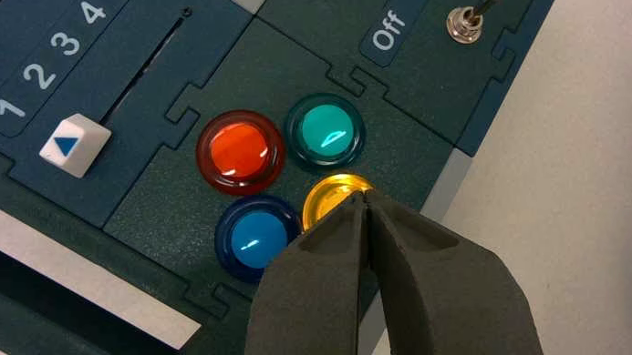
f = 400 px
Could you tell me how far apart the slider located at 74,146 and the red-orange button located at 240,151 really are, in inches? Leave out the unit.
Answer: 2.1
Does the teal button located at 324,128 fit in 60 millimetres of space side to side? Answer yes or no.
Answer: yes
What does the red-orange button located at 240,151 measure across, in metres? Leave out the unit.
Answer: 0.033
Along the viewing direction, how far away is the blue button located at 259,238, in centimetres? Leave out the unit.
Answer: 14.2
